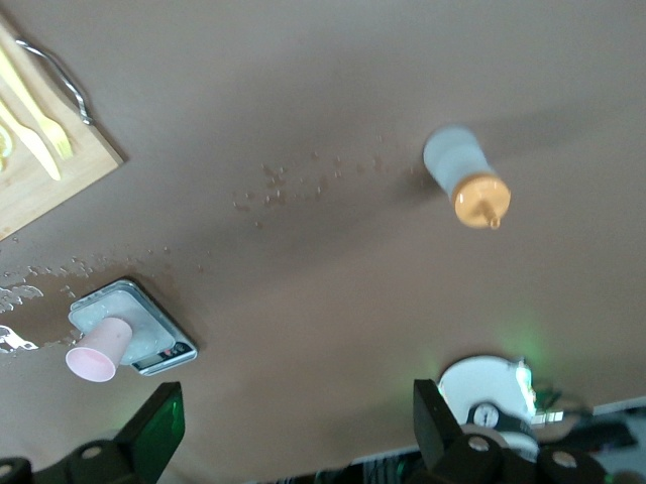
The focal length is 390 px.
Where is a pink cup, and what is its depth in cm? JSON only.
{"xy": [95, 358], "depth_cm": 59.9}
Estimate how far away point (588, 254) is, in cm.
59.1
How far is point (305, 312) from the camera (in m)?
0.689
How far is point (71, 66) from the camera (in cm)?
49.3
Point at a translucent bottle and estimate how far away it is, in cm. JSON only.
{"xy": [454, 156], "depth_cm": 44.4}
